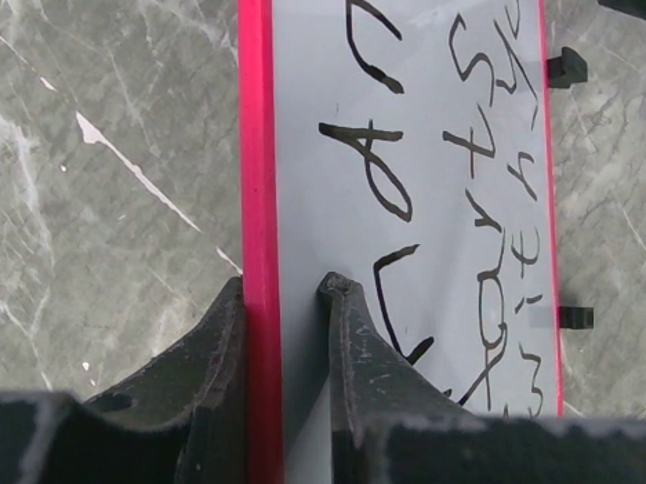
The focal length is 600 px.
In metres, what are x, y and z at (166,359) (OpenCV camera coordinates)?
(-0.025, 0.018, 0.095)

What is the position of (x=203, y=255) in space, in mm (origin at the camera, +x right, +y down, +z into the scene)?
(-71, 8, 355)

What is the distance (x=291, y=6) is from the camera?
0.436 feet

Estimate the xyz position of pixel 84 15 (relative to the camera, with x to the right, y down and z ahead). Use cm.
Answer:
(-14.3, -13.6, 35.2)

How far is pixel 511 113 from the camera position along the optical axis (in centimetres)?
29.1

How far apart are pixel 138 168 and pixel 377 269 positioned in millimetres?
231

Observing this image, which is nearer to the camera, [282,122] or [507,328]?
[282,122]

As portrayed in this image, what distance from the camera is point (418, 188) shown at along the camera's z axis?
0.626 ft

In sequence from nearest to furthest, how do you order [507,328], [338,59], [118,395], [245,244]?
[118,395] < [245,244] < [338,59] < [507,328]

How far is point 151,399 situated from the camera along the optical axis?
3.07 inches

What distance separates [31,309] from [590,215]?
13.62 inches

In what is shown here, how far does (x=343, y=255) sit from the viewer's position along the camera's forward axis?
0.486 feet

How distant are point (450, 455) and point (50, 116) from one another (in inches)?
14.45

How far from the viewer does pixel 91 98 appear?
0.35 m

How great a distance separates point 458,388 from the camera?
21.4 centimetres

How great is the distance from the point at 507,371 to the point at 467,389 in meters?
0.05

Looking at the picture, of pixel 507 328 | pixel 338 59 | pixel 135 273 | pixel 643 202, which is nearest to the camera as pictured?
pixel 338 59

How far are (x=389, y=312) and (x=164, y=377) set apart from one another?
0.304ft

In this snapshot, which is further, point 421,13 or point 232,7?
point 232,7

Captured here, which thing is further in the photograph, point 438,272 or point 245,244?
point 438,272

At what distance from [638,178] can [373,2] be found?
0.948ft

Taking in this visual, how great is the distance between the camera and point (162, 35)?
356mm

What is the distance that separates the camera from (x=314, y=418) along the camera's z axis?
0.13m
